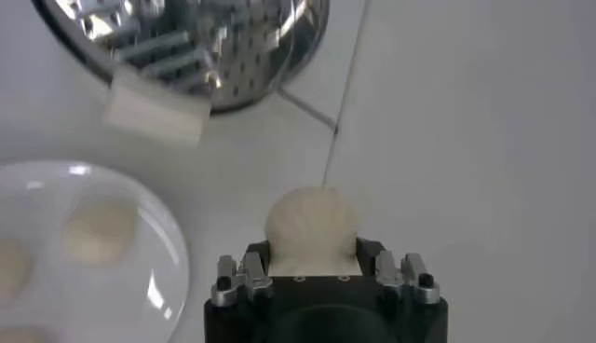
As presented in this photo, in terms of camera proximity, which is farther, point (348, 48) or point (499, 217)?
point (499, 217)

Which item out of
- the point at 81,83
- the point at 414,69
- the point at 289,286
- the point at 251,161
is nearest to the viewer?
the point at 289,286

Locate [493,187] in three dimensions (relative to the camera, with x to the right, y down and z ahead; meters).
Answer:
(0.508, 0.028, 0.802)

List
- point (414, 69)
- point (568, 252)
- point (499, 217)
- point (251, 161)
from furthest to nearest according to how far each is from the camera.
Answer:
point (568, 252), point (499, 217), point (414, 69), point (251, 161)

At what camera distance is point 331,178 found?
2.019 feet

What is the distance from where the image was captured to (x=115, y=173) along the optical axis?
0.404m

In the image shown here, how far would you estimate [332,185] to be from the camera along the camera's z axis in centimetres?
61.4

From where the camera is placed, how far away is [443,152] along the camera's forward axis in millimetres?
703

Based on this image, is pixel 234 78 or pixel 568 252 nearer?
pixel 234 78

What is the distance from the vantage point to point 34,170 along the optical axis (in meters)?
0.361

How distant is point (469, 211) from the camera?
74.8cm

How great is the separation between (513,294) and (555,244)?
21.2 centimetres

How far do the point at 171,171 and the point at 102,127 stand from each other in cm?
10.8

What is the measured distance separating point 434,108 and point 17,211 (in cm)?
74.5

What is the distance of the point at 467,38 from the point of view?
0.757 meters

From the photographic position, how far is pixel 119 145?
0.432m

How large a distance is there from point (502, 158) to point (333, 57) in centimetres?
55.1

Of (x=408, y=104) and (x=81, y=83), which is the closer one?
(x=81, y=83)

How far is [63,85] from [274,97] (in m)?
0.313

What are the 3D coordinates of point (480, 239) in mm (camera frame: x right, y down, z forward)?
(457, 156, 770)

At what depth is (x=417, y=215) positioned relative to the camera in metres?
0.667

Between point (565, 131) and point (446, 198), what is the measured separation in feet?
1.718

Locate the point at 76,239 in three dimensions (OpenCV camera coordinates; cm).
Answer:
(-29.2, 8.1, 39.7)
